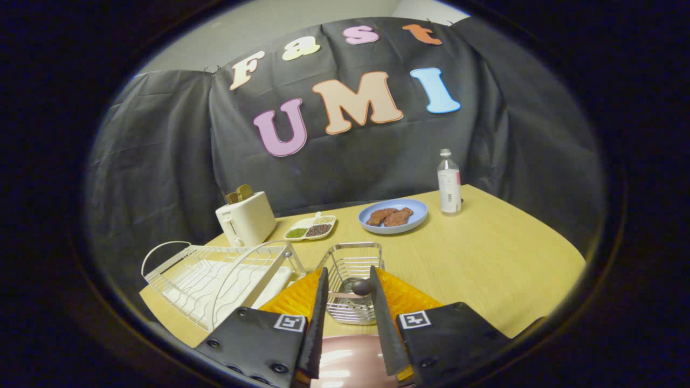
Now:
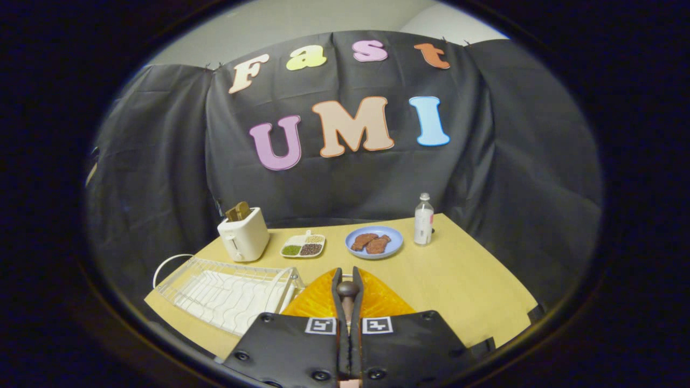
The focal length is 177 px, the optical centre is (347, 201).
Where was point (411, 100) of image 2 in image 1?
[411, 72]
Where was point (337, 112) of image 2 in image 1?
[339, 89]
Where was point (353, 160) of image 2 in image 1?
[362, 135]
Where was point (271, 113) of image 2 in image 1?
[273, 100]
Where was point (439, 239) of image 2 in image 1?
[471, 207]
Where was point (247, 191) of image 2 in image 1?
[254, 181]
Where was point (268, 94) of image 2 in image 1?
[268, 84]
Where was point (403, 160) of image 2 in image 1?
[416, 131]
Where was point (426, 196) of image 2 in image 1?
[447, 152]
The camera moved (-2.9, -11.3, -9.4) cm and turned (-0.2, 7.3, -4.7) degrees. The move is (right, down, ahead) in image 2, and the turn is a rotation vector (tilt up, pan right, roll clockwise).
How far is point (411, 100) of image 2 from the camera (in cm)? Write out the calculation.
In image 1: (411, 72)
Lens distortion: too large to triangulate
Depth ≈ 72.9 cm
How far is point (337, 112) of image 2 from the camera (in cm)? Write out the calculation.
In image 1: (339, 89)
Lens distortion: too large to triangulate
Depth ≈ 78.3 cm
